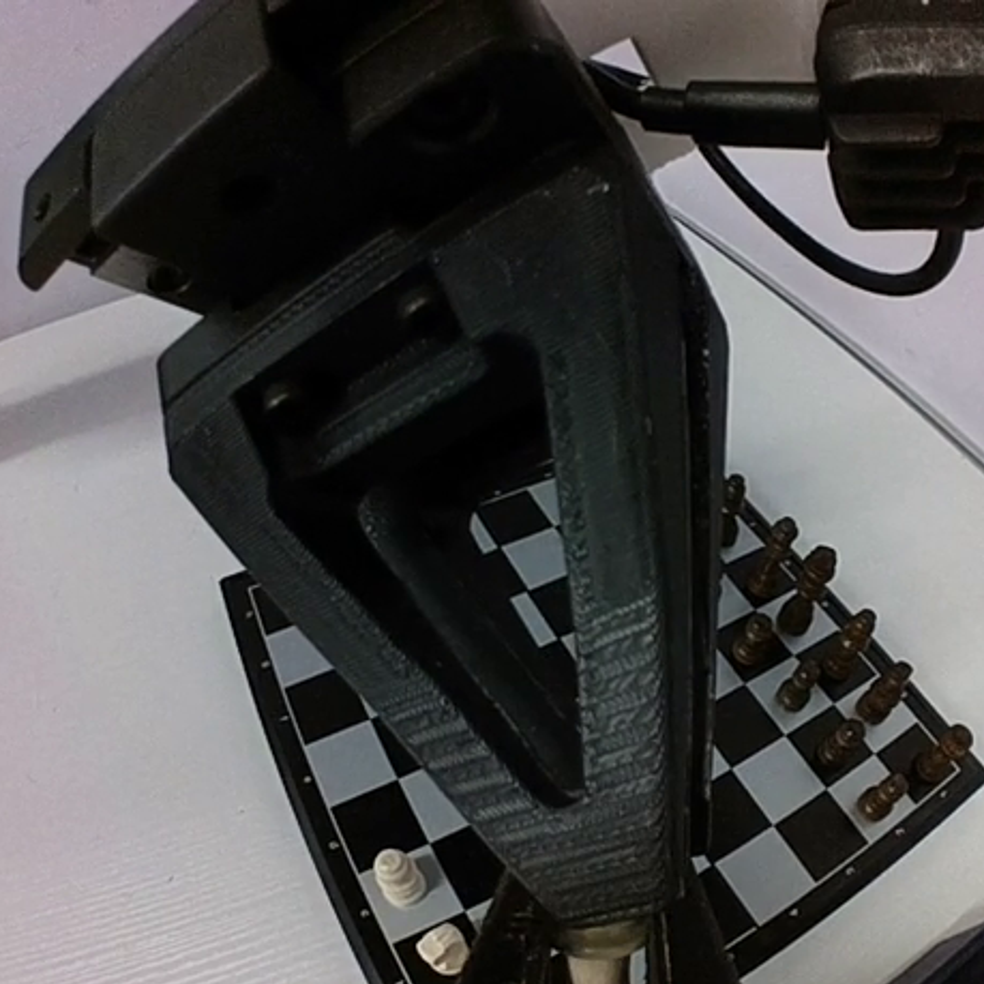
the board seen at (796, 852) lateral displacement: right 0.085 m
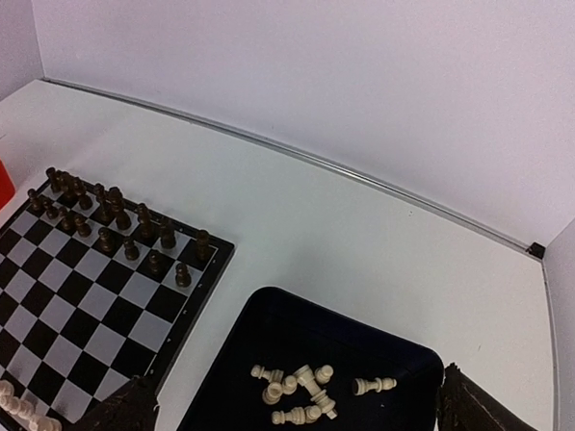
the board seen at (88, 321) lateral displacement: left 0.193 m
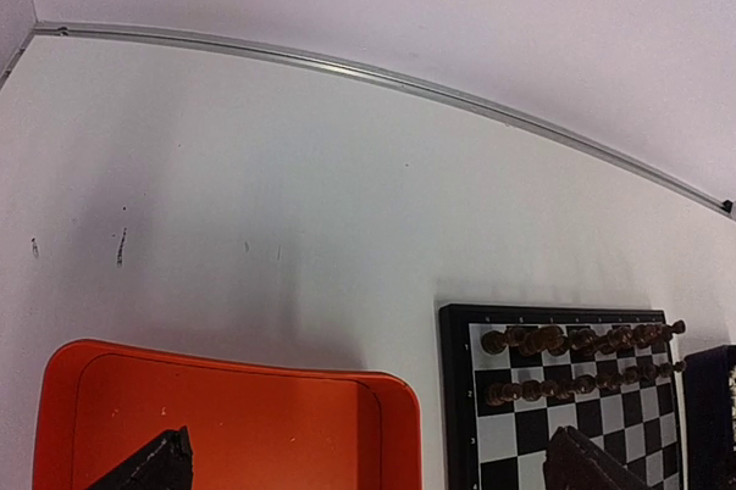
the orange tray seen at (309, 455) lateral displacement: left 0.035 m
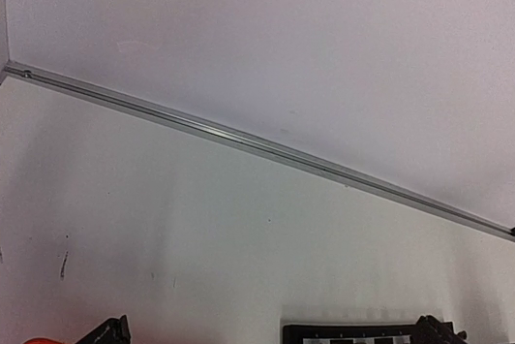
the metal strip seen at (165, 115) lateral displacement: left 0.132 m
